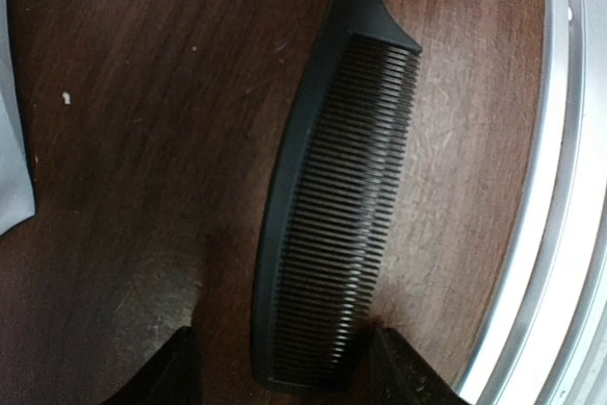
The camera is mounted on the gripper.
fingertips → the black comb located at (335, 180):
5.1 centimetres
